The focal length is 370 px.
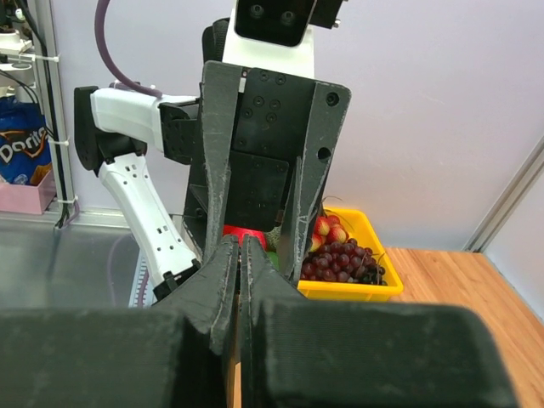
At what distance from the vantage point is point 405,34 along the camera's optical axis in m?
0.678

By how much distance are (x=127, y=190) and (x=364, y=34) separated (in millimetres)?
495

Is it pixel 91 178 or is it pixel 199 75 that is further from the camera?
pixel 91 178

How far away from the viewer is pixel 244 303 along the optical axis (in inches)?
3.21

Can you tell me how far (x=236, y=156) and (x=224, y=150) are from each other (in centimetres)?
2.8

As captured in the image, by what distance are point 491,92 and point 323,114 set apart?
2.355ft

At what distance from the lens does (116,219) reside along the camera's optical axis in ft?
2.527

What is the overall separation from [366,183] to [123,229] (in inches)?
21.73

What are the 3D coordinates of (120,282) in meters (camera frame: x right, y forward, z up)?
(-0.278, 0.645, -0.144)

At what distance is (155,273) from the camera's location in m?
0.499

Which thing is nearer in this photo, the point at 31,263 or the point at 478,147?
the point at 31,263

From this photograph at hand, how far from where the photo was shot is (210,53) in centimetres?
30.5

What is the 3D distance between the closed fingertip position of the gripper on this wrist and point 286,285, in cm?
5.9

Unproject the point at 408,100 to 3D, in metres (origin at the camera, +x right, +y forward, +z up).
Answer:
(0.271, 0.754, 0.207)

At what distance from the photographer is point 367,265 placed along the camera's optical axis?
2.380ft

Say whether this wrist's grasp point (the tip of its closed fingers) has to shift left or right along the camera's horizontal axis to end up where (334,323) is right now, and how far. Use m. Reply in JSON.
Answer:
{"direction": "right", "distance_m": 0.025}

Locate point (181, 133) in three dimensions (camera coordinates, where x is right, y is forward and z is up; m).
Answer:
(-0.087, 0.342, 0.067)

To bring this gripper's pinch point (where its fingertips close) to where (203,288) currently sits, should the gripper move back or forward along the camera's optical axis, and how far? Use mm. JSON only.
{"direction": "back", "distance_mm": 59}

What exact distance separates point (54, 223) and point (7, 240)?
0.301 feet

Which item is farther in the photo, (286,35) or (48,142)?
(48,142)

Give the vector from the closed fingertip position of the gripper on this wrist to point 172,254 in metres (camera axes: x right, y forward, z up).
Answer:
(-0.121, 0.356, -0.054)

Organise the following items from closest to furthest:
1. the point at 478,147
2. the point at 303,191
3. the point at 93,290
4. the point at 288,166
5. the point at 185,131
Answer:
the point at 303,191 < the point at 288,166 < the point at 185,131 < the point at 93,290 < the point at 478,147

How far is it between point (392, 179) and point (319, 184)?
0.712 metres

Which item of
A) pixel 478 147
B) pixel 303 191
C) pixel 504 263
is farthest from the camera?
pixel 504 263

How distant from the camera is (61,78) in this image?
61.1 cm

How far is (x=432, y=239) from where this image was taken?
38.84 inches

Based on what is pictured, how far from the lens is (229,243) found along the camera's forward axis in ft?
0.432
